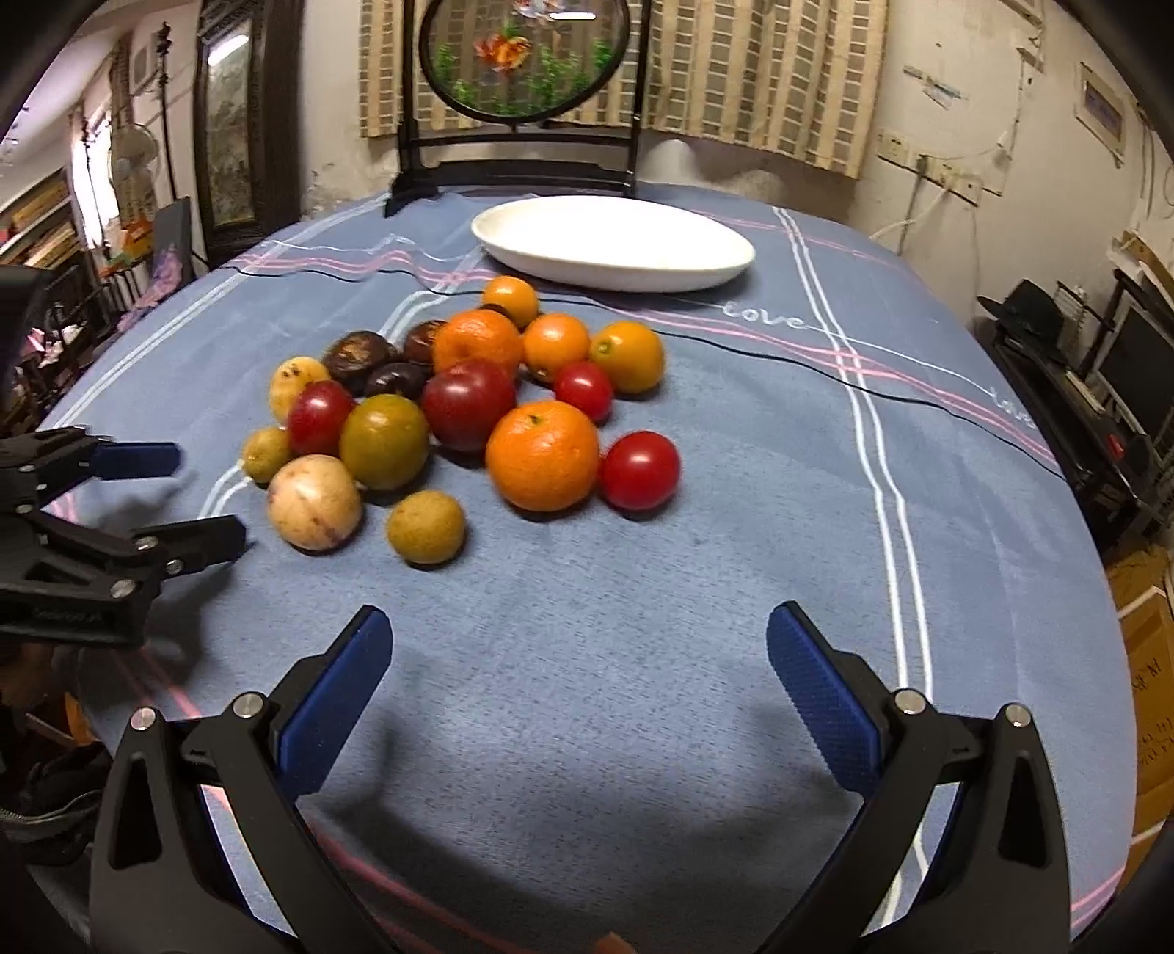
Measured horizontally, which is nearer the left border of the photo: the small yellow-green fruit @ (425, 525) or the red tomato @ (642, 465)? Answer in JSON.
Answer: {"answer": "the small yellow-green fruit"}
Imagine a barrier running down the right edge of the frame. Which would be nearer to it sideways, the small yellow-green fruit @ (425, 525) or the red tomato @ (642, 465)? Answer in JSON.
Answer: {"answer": "the red tomato"}
